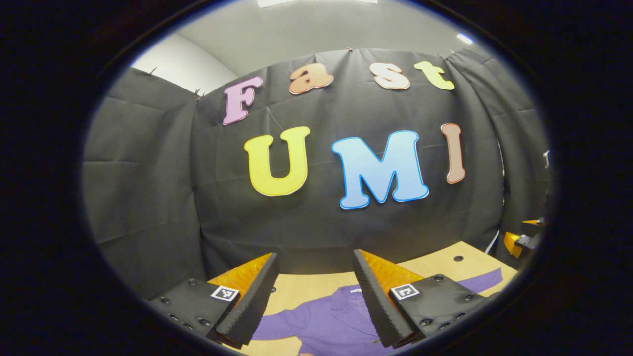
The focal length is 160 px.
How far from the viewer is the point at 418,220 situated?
0.940 ft

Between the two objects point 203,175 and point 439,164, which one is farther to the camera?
point 203,175

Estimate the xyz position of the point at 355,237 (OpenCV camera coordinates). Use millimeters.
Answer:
(84, 133, 311)

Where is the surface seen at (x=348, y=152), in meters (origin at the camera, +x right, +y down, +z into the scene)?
(0.065, -0.068, 0.305)

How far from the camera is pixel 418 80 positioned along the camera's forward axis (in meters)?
0.261

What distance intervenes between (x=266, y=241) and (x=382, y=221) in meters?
0.269

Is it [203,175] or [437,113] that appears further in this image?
[203,175]

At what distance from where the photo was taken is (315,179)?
328 millimetres

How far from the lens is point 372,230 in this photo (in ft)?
0.994

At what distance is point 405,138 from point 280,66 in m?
0.415

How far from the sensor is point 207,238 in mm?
369

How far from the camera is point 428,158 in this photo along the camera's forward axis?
0.276 metres

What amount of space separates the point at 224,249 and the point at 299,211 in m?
0.278

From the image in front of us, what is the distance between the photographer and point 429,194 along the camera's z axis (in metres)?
0.279

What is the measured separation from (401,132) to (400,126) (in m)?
0.018

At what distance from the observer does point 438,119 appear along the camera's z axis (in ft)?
0.865

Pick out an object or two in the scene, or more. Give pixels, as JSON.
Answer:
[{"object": "purple garment", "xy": [331, 322]}, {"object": "wooden table", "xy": [302, 286]}]
